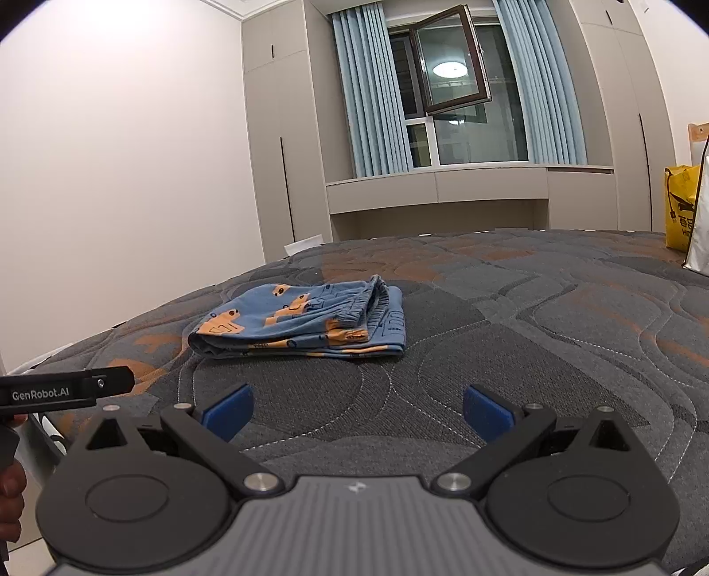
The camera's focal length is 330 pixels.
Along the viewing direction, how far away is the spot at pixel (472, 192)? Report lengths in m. 1.718m
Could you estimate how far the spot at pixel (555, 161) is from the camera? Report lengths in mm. 1813mm
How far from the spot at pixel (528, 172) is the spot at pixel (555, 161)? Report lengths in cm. 52.4cm
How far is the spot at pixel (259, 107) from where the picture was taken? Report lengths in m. 1.915m
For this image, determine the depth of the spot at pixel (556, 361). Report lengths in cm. 25.0cm
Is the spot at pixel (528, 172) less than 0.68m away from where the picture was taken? no
